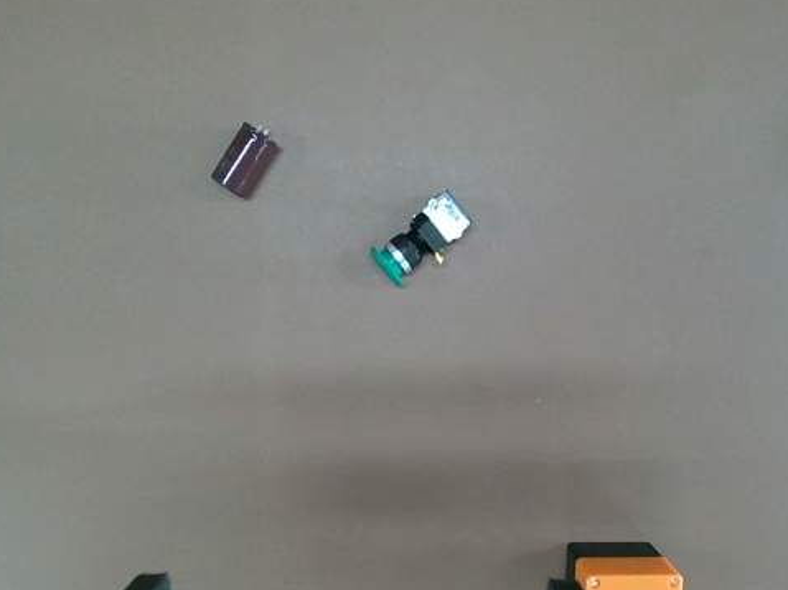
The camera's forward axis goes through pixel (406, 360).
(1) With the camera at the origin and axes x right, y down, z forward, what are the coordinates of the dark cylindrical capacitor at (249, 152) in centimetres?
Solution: (-12.2, -16.1, 49.4)
